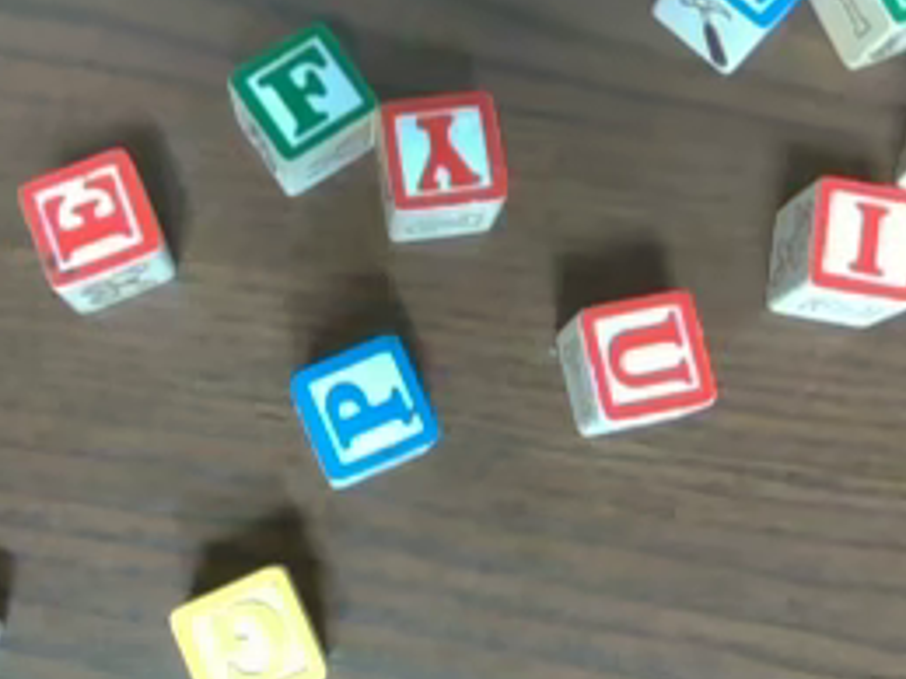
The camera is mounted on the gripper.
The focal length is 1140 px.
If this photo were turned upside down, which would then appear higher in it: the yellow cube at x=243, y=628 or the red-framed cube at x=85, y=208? the yellow cube
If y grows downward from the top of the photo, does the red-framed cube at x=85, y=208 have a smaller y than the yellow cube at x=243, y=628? yes
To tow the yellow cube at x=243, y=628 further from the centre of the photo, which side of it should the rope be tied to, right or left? left
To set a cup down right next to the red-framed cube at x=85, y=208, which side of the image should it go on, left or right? left
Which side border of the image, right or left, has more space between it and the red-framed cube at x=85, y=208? right
